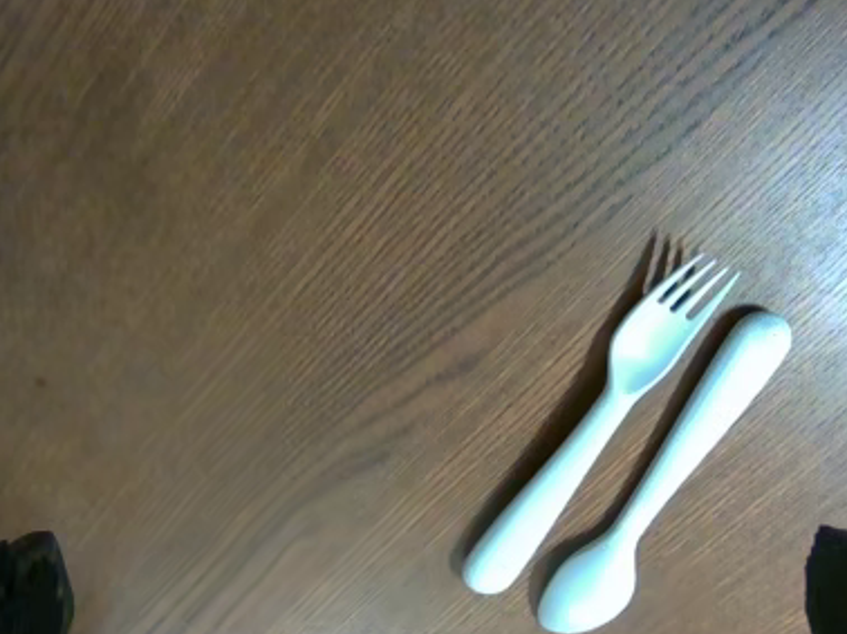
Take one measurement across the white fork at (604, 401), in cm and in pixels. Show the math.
Physical size ~ 15.5 cm
Opposite edges: (468, 586), (709, 262)
Size in pixels = sqrt((709 - 468)**2 + (586 - 262)**2) = 404 px
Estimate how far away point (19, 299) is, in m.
0.257
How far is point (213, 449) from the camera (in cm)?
27.8
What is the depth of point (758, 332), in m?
0.252
